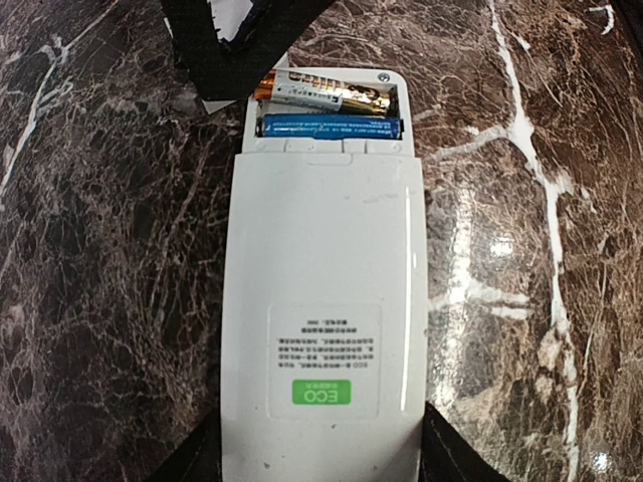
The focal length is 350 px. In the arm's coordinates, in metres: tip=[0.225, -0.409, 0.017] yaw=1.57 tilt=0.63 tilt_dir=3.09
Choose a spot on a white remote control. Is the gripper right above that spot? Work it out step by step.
White remote control: pixel (322, 301)
Where the gripper would land: (321, 424)
Offset right in the image ≈ 0.000 m
Offset up in the image ≈ 0.036 m
Image right, in the arm's axes = (cos(yaw), sin(yaw)) = (cos(1.57), sin(1.57)) = (0.001, 1.000)
Image up, in the arm's axes = (-sin(yaw), cos(yaw)) = (-1.000, 0.001)
Move = offset right · image right + offset up · image up = 0.000 · (0.001, 1.000) + 0.036 · (-1.000, 0.001) = (-0.036, 0.000) m
New position = tip + move = (0.225, -0.409) + (-0.036, 0.000) = (0.189, -0.409) m
Length of the move = √((-0.036)² + 0.000²) = 0.036 m
Lined up (within 0.02 m)? 0.036 ≥ 0.02, so no
